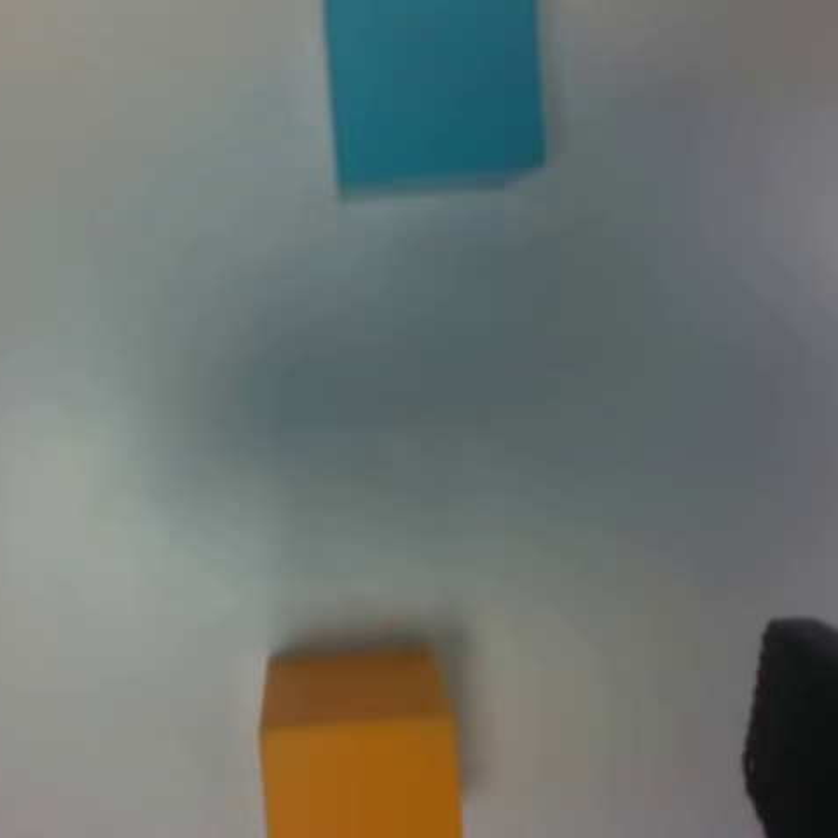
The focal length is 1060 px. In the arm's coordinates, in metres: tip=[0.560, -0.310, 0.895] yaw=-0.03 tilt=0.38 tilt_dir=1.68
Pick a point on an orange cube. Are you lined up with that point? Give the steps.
Orange cube: at (360, 760)
Where the gripper would land: (307, 538)
Error right in the image: about 0.010 m
Error up in the image: about -0.038 m
Image right, in the arm's axes = (cos(yaw), sin(yaw)) = (cos(-0.03), sin(-0.03)) = (1.000, -0.030)
Image up, in the arm's axes = (-sin(yaw), cos(yaw)) = (0.030, 1.000)
Move = error right * image right + error up * image up = 0.010 * (1.000, -0.030) + (-0.038) * (0.030, 1.000) = (0.009, -0.038) m
Target = tip + move = (0.560, -0.310) + (0.009, -0.038) = (0.569, -0.348) m
Length of the move = sqrt(0.009^2 + (-0.038)^2) = 0.039 m
Lined up (within 0.02 m)? 0.039 >= 0.02, so no
